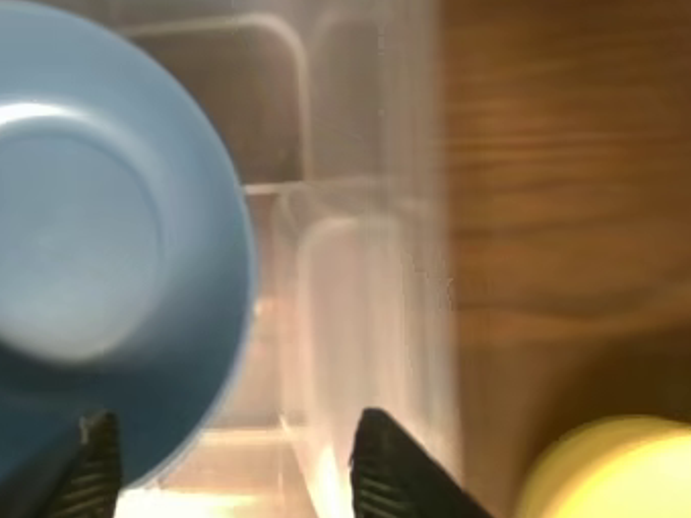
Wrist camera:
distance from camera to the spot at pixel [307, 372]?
around 281 mm
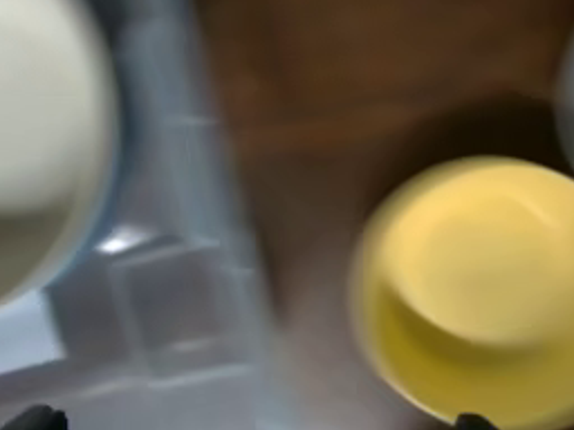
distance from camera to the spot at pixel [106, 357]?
around 386 mm
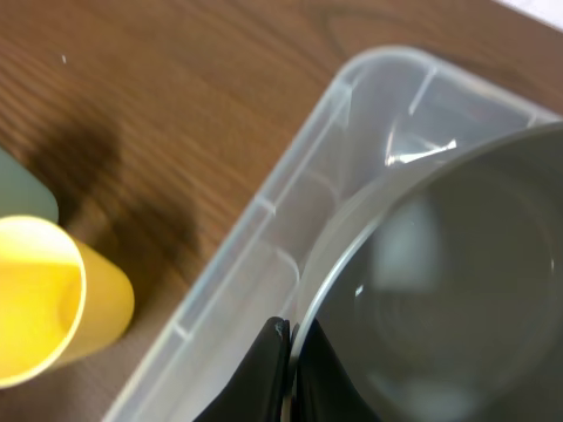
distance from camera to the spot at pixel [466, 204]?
around 125 mm
